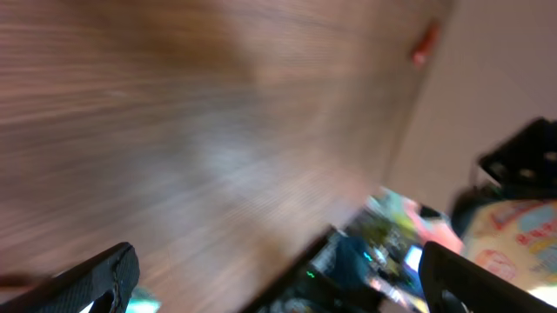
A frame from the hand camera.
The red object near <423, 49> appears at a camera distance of 57.5 centimetres.
